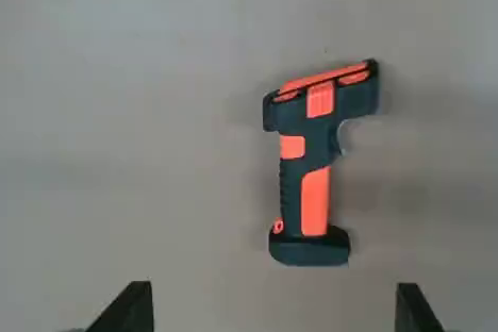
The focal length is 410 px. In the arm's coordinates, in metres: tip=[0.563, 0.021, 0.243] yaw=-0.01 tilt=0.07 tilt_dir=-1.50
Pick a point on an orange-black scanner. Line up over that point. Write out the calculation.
Orange-black scanner: at (313, 160)
Going straight down, the gripper lands at: (291, 167)
Error right in the image ≈ 0.019 m
Error up in the image ≈ 0.006 m
Image right, in the arm's axes = (cos(yaw), sin(yaw)) = (cos(-0.01), sin(-0.01)) = (1.000, -0.010)
Image up, in the arm's axes = (-sin(yaw), cos(yaw)) = (0.010, 1.000)
Move = error right × image right + error up × image up = 0.019 × (1.000, -0.010) + 0.006 × (0.010, 1.000) = (0.019, 0.006) m
Goal = tip + move = (0.563, 0.021) + (0.019, 0.006) = (0.582, 0.027) m
Length of the move = √(0.019² + 0.006²) = 0.01992 m
Lined up to begin with (within 0.02 m)? 0.01992 < 0.02, so yes
